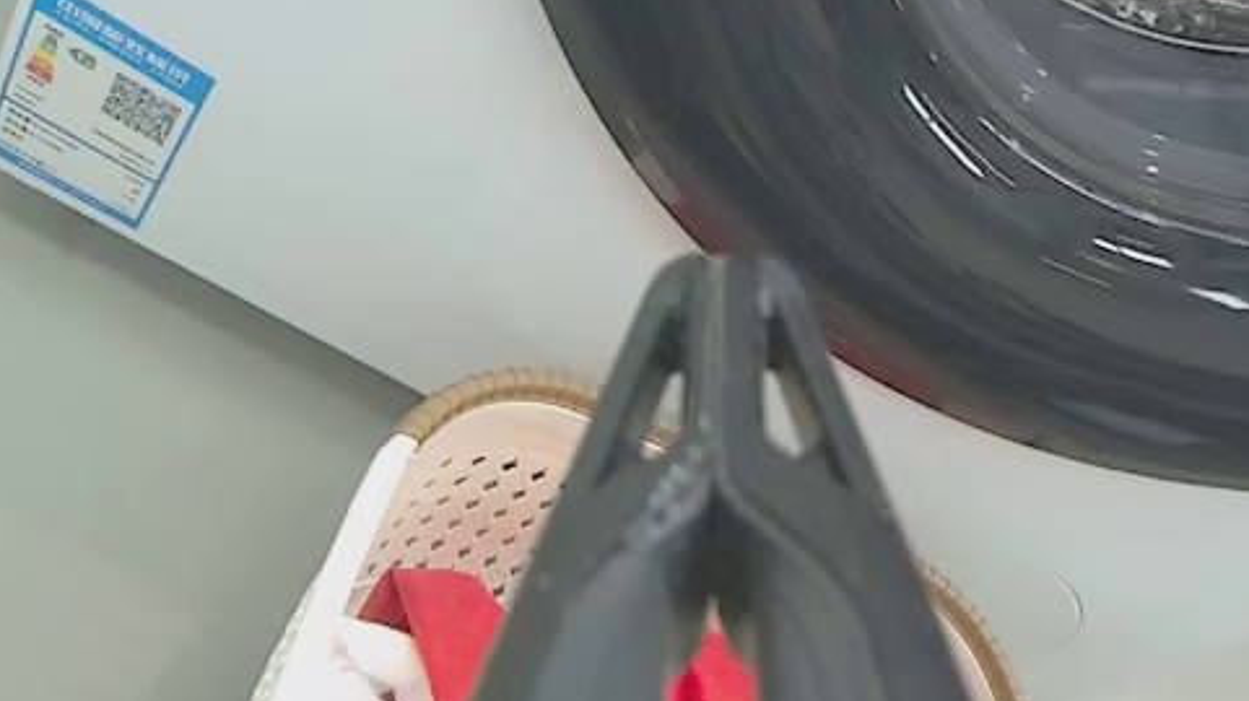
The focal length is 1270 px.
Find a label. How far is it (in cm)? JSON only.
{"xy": [94, 97], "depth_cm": 47.8}
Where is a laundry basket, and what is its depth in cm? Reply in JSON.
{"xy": [453, 499], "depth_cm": 48.9}
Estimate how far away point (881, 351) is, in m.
0.446
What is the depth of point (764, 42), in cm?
37.9
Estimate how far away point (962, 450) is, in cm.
54.1
